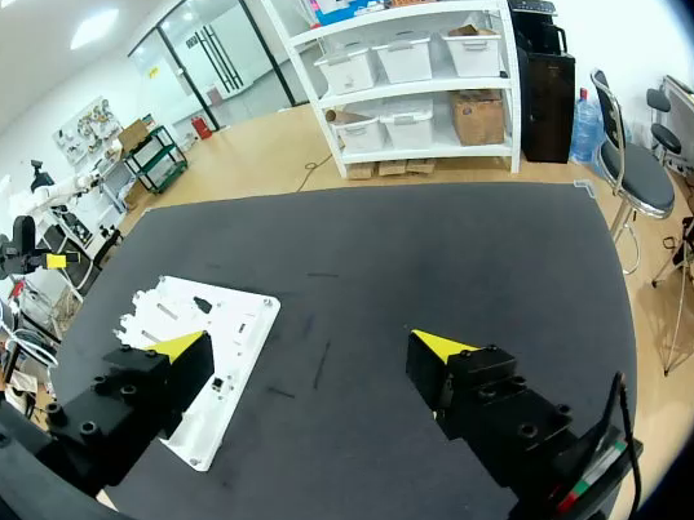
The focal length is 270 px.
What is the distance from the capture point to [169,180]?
8.544ft

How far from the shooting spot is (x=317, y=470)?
8.23 inches

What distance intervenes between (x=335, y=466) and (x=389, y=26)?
189.9 centimetres

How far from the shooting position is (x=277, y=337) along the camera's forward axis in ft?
1.055

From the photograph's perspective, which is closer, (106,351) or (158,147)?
(106,351)

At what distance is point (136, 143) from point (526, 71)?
11.749 feet

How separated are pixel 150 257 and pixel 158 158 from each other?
2725mm

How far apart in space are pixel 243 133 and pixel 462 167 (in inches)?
101.53

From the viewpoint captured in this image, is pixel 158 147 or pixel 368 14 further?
pixel 158 147

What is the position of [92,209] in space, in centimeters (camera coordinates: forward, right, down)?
(243.3, -339.8, -61.4)

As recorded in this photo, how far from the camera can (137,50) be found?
7.076ft

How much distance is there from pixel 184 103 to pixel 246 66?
3.899 ft

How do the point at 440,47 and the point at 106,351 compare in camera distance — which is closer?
the point at 106,351

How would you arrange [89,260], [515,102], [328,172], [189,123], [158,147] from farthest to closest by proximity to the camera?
[189,123] → [158,147] → [89,260] → [328,172] → [515,102]

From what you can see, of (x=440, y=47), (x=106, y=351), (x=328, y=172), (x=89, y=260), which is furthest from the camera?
(x=89, y=260)

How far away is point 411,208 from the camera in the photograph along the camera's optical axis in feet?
1.281

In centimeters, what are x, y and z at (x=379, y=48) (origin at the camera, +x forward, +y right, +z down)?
(100.2, 18.1, -99.2)

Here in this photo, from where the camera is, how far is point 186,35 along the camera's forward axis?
2.121 meters

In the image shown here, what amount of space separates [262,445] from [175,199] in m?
2.799

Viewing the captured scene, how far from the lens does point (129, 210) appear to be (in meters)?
2.730

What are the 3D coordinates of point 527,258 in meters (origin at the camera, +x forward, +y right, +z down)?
(0.279, 0.220, 0.002)

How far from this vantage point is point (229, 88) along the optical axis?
2767 mm

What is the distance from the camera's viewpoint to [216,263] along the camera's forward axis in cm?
44.8
